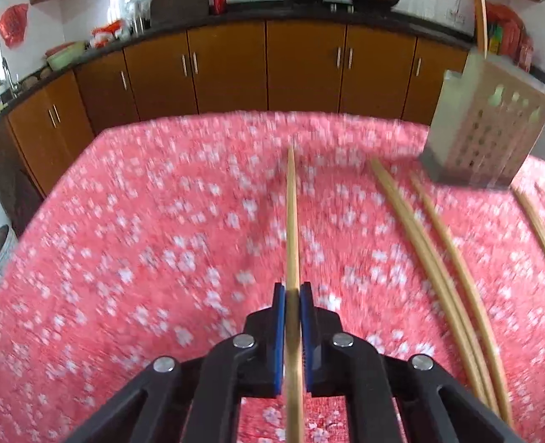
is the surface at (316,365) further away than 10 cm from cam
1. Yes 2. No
2
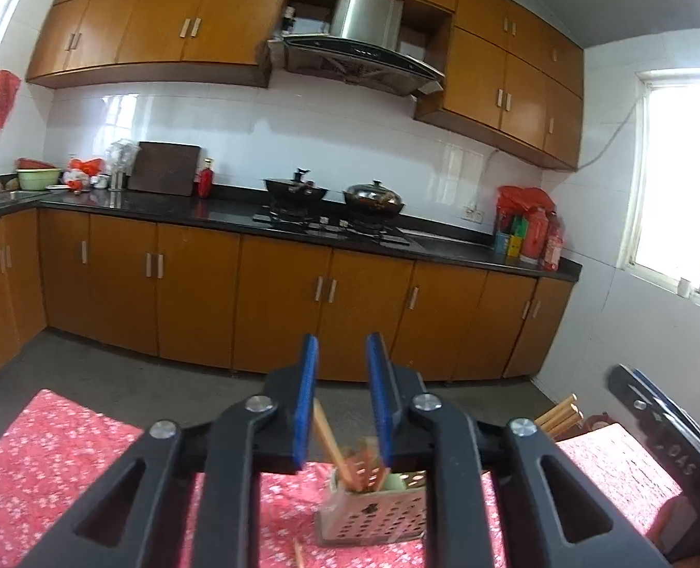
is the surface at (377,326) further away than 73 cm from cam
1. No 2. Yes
2
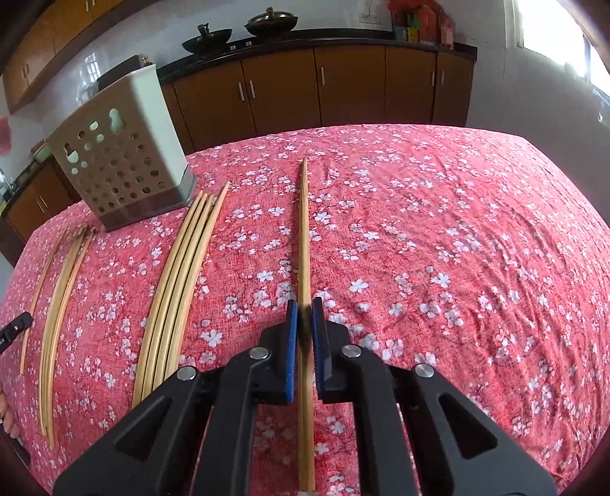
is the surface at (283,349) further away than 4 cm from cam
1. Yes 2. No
1
